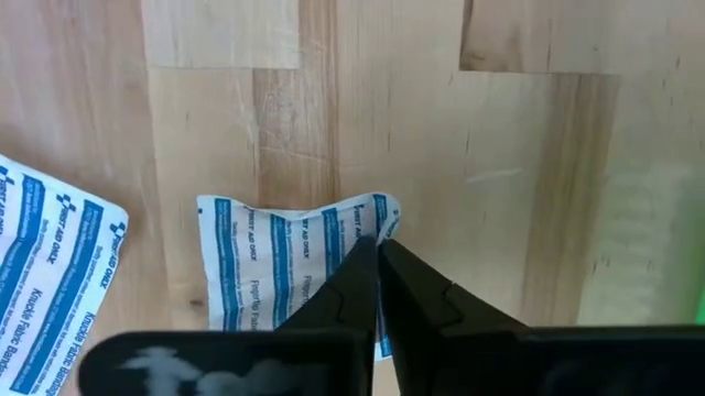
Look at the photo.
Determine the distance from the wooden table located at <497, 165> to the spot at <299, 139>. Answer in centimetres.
~5.8 cm
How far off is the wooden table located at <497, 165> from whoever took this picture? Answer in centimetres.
~10.4 cm
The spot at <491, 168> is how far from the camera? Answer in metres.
~0.104 m
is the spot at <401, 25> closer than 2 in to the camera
nope
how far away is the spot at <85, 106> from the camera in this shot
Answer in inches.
~4.1 in
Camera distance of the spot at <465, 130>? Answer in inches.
~4.0 in
